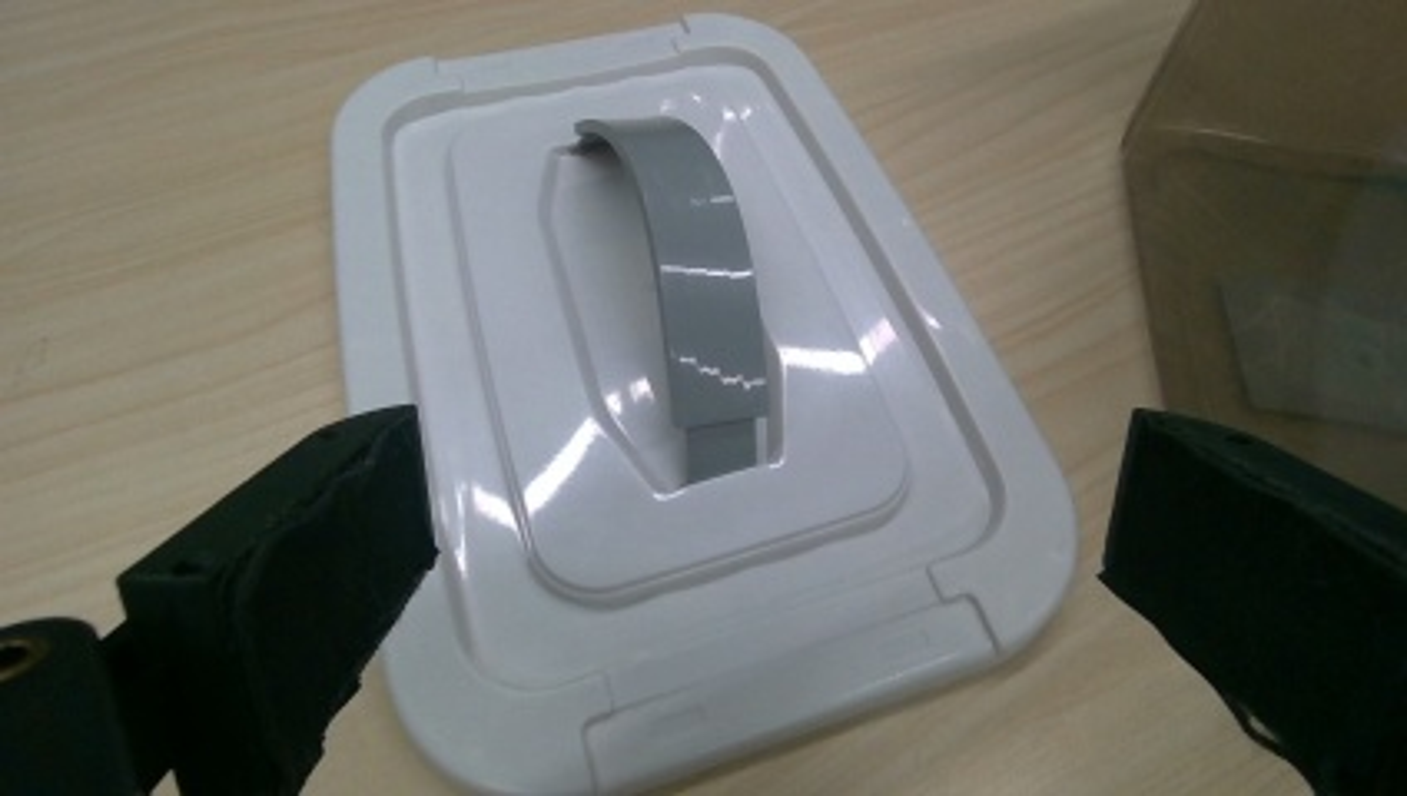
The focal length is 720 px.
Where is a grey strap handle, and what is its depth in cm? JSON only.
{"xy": [705, 306], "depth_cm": 16.9}
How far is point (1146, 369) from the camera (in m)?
0.214
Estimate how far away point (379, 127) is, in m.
0.239
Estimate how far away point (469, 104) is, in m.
0.252
